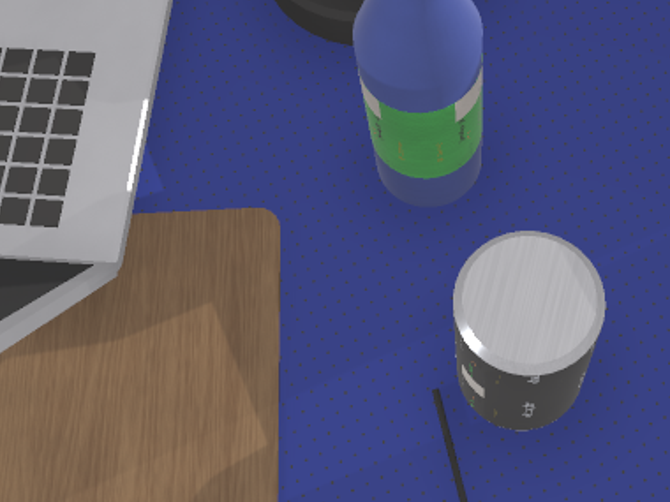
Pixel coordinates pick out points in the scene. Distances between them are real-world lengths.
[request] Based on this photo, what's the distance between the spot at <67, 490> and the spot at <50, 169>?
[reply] 0.180 m.
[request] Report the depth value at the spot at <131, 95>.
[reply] 0.676 m.
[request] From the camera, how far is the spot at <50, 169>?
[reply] 0.664 m.
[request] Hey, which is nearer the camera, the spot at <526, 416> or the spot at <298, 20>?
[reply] The spot at <526, 416>.
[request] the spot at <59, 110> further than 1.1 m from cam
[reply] No.
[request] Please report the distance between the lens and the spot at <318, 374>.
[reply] 0.619 m.
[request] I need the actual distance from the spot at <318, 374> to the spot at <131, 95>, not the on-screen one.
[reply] 0.199 m.
